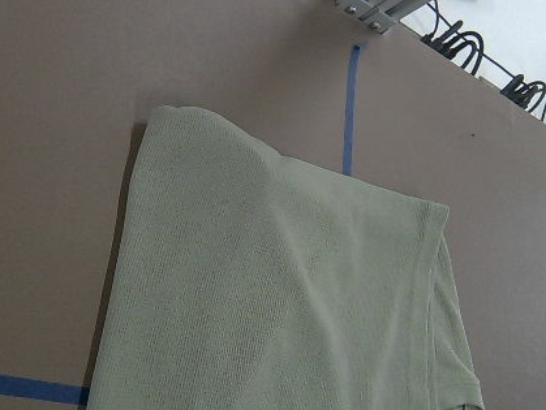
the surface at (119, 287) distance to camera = 0.369 metres
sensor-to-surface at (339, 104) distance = 0.547 metres
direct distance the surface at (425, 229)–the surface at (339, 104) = 0.145 metres
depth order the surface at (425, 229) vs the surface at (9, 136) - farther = The surface at (425, 229)
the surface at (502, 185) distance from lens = 0.693 metres
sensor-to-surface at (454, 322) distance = 0.571 metres
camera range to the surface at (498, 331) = 0.617 metres
